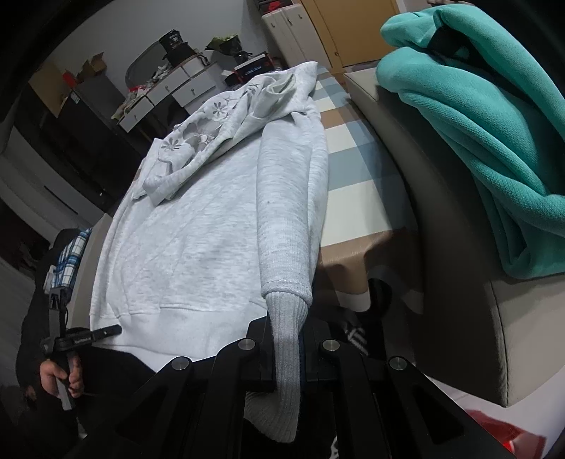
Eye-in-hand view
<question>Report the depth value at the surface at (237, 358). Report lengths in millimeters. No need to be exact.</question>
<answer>Roughly 71 millimeters.</answer>
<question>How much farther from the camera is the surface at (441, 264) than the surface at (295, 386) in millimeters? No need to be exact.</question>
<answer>Roughly 70 millimeters.</answer>
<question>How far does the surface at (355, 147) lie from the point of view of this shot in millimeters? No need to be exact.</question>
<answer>Roughly 241 millimeters.</answer>
